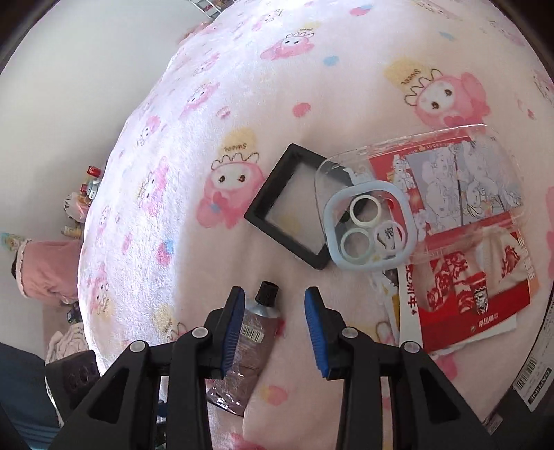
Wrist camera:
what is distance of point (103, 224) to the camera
35.1 centimetres.
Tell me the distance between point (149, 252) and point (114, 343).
17.7 centimetres.
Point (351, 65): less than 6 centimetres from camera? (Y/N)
N.
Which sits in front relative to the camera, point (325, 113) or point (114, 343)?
Point (325, 113).
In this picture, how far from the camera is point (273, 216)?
15.8 centimetres.
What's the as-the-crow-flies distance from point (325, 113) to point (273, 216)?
9.9 centimetres.
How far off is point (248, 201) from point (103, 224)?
39.1 centimetres.
